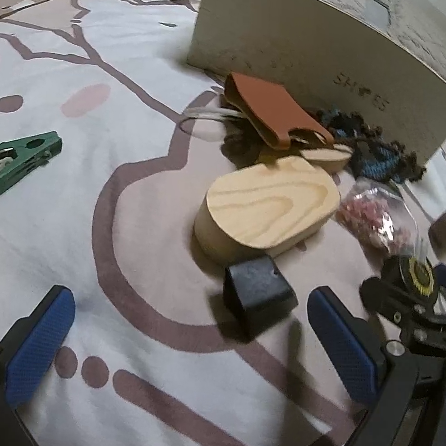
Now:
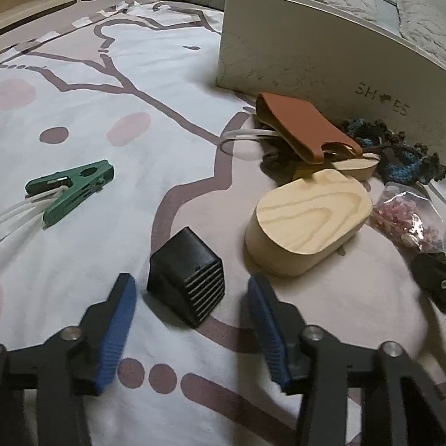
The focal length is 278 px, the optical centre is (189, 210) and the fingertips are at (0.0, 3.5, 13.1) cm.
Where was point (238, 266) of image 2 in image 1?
[182, 253]
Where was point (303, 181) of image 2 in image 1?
[264, 166]
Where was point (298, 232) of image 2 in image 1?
[252, 222]
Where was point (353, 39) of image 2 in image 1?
[337, 29]
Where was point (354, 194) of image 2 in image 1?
[320, 185]
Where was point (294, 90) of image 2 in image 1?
[267, 73]
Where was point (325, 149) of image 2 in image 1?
[293, 135]
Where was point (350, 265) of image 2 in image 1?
[309, 263]
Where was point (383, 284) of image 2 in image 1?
[343, 286]
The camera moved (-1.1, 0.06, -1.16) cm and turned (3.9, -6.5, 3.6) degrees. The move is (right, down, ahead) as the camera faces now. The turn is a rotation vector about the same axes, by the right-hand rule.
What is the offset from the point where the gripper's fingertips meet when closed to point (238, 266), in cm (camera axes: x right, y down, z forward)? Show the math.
In image 1: (182, 253)
Lens distortion: small
Corrected for the turn = (182, 253) rotated by (-3.9, 6.5, -3.6) degrees = (217, 272)
Disparity in x = 217 - 238 = -21 px
Pixels from centre = 217 - 189 = 28 px
Depth = (focal length * move right - pixels from centre * move ahead) / disparity = (278 * (-1.1) - 28 * (-1.16)) / (-21) = (-305.8 - (-32.48)) / (-21) = -273.32 / (-21) = 13.0 cm
Right of the camera = (x - centre x) * depth / focal length = (238 - 189) * 13.0 / 278 = 2.3 cm
Down from the camera = (y - centre y) * depth / focal length = (266 - 210) * 13.0 / 278 = 2.6 cm
From the fingertips = (right, down, depth) - fingertips = (2.3, 2.6, 13.0) - (0.0, 3.5, 13.1) = (2.3, -0.9, -0.1) cm
Between the fingers? maybe
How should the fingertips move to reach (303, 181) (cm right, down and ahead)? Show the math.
In image 1: (264, 166)
Lens distortion: small
Corrected for the turn = (264, 166) rotated by (-3.9, 6.5, -3.6) degrees = (296, 178)
Disparity in x = 296 - 303 = -7 px, too small to triangulate
Estimated depth ~ 15.0 cm
Right of the camera ~ 6.5 cm
Down from the camera ~ -1.7 cm
From the fingertips = (right, down, depth) - fingertips = (6.5, -1.7, 15.0) - (0.0, 3.5, 13.1) = (6.5, -5.2, 1.9) cm
Between the fingers? no
